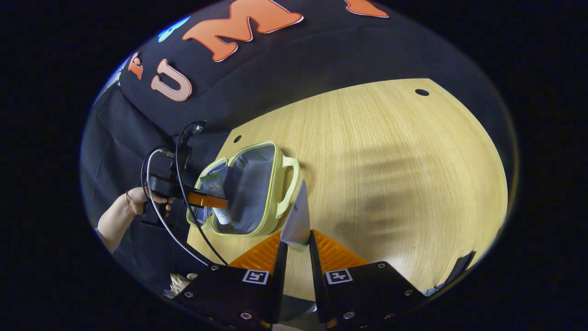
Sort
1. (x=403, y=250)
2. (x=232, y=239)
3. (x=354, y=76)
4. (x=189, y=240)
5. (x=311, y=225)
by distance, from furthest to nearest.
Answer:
(x=189, y=240) > (x=354, y=76) > (x=232, y=239) > (x=311, y=225) > (x=403, y=250)

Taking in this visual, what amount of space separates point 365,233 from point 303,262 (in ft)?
0.479

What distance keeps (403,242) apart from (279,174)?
12.83 inches

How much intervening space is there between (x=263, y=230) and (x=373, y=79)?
26.92 inches

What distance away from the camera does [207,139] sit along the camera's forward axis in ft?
2.864

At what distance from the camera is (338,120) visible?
43.6 centimetres

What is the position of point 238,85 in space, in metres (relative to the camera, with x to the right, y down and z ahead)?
(-0.236, -0.400, 0.494)

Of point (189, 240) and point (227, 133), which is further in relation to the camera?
point (227, 133)

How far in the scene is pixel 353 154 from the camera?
0.350 meters

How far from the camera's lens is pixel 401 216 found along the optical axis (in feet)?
0.722

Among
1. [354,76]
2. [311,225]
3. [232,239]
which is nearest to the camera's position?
[311,225]

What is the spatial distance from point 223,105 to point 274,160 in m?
0.521

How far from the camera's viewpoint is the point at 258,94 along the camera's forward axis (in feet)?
1.814

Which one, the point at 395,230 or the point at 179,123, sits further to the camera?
the point at 179,123

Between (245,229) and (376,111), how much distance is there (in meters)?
0.550

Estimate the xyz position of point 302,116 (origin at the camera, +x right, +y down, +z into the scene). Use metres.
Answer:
(0.027, -0.231, 0.538)

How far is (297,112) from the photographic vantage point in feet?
1.858

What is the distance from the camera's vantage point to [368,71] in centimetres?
38.8

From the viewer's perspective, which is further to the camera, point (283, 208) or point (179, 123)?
point (179, 123)

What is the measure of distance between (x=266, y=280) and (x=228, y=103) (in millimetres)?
754

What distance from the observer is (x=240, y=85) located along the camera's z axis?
19.52 inches

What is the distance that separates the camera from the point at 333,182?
1.107 ft

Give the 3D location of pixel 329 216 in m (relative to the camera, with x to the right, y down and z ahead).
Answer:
(0.074, 0.113, 0.299)
